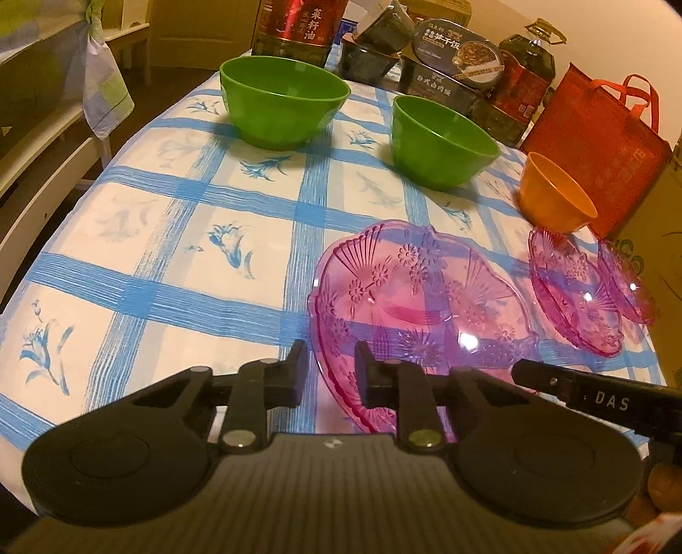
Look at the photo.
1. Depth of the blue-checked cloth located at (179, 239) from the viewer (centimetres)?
~22.7 cm
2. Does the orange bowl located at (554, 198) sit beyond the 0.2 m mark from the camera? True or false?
true
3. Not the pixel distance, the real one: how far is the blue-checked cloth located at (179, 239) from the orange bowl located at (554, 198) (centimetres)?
~45.8 cm
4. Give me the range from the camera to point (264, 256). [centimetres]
~24.0 cm
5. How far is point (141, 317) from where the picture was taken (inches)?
~7.1 in
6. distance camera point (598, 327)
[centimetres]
~29.5 cm
